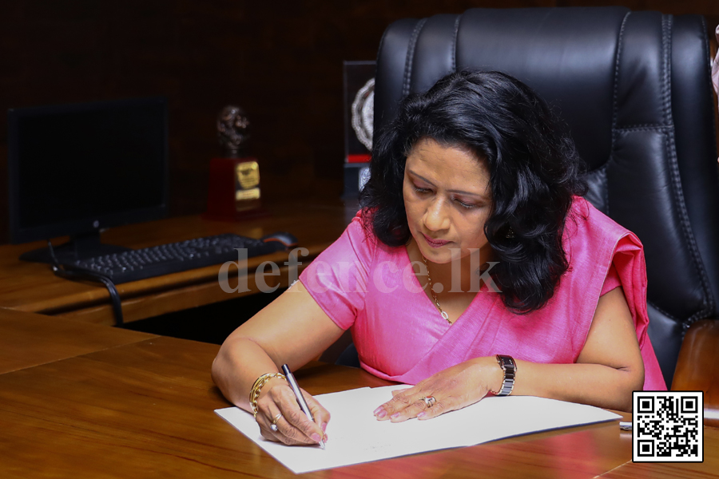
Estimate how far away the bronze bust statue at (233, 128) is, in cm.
274.0
